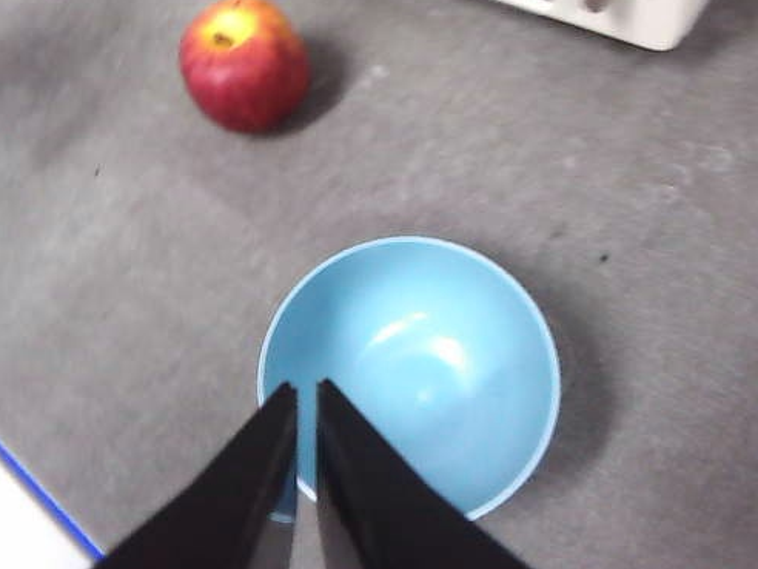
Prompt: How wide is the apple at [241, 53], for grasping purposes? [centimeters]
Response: 7.5 centimetres wide.

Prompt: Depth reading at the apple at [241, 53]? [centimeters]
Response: Around 37.4 centimetres.

